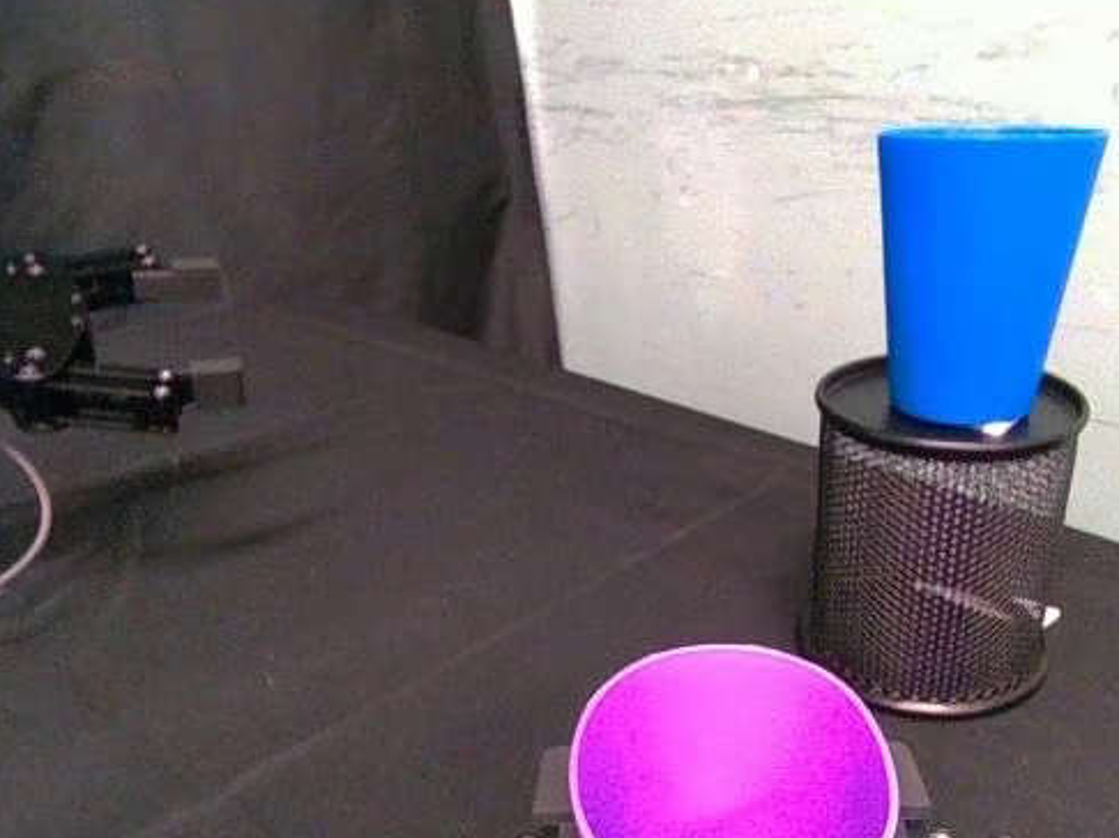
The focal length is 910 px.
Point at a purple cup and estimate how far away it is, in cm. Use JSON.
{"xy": [731, 770], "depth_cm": 17.0}
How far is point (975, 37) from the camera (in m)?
0.635
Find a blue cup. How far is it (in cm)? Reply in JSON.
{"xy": [986, 206], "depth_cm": 24.0}
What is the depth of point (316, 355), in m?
0.686
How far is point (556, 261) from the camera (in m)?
1.067
